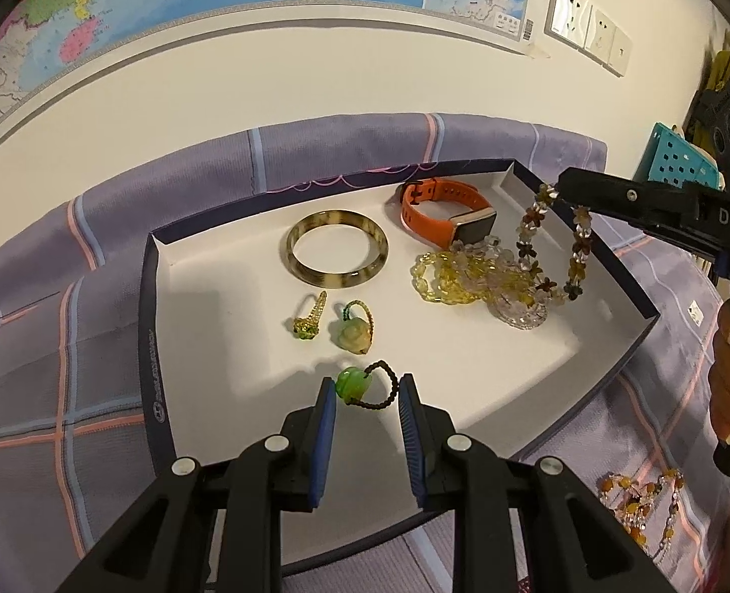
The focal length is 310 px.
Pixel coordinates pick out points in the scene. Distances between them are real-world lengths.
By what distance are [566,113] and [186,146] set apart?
0.489m

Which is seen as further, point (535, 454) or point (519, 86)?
point (519, 86)

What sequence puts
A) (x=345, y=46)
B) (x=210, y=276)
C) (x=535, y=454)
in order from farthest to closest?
(x=345, y=46), (x=210, y=276), (x=535, y=454)

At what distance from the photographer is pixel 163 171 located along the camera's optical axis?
0.635ft

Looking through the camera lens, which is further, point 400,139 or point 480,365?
point 400,139

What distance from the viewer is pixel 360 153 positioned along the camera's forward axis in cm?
25.6

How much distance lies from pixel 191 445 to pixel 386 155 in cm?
27.1

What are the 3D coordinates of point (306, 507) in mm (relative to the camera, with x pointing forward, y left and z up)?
(64, 15, -53)

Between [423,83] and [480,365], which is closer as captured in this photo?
[480,365]

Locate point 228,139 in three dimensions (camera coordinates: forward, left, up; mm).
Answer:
(210, 111, 129)

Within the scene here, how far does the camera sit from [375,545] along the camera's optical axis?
0.076 meters

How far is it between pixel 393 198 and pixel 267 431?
17.5 centimetres

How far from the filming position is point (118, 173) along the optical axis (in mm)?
183

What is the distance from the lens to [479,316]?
0.556 feet

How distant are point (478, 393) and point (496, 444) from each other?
0.091ft

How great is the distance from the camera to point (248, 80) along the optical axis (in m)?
0.187

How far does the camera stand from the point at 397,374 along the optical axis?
0.145 meters

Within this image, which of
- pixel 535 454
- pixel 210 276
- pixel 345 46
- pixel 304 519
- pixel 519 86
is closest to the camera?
pixel 304 519

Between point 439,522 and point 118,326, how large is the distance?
0.205m

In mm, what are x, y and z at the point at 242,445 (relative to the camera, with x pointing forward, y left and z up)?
(117, 54, -66)

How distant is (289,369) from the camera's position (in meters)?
0.142

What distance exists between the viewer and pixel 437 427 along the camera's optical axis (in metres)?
0.087
